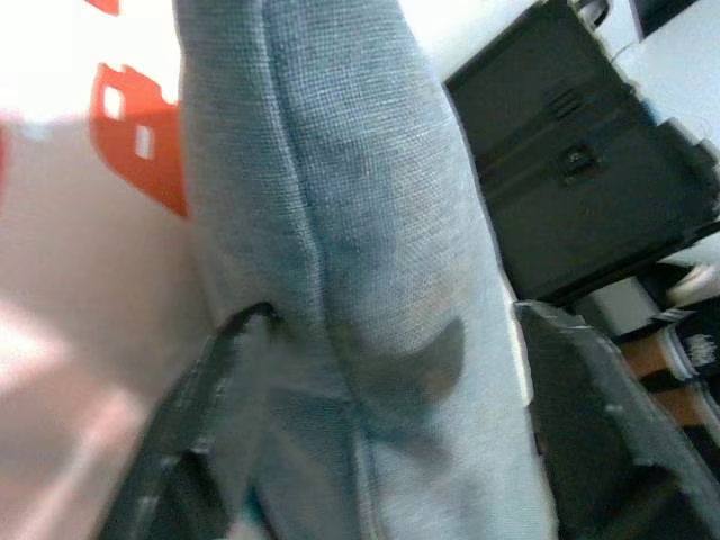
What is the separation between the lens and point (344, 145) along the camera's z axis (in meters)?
0.080

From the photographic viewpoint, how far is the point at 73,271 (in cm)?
13.8

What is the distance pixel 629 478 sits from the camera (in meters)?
0.066

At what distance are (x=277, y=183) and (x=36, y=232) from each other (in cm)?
9.7

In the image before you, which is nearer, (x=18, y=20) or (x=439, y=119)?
(x=439, y=119)

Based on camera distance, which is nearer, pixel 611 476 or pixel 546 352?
pixel 611 476

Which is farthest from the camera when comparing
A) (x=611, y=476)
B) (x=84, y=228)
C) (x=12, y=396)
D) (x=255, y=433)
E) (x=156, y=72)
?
(x=156, y=72)

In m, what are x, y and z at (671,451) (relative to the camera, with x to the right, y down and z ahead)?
(0.044, 0.026, 0.066)

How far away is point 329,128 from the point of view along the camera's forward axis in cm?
7.8

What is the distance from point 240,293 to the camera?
0.367 ft

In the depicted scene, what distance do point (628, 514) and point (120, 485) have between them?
0.074 meters

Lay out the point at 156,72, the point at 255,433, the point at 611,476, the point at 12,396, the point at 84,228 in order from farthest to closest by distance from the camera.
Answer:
1. the point at 156,72
2. the point at 84,228
3. the point at 12,396
4. the point at 255,433
5. the point at 611,476

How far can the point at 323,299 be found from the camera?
94mm

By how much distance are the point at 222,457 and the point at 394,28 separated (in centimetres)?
7.8

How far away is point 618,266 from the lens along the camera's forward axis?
0.963m

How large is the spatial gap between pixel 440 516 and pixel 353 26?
0.414 ft

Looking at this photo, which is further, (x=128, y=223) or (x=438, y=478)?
(x=128, y=223)

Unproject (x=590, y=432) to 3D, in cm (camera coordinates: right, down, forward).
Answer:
(3.7, 2.7, 7.6)

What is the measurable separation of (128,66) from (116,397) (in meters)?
0.131

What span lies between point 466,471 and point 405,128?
0.096 metres

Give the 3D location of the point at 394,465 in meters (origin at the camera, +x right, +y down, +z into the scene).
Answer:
(0.008, 0.053, 0.123)

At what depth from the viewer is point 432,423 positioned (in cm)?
11.6

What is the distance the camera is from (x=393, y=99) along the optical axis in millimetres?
81
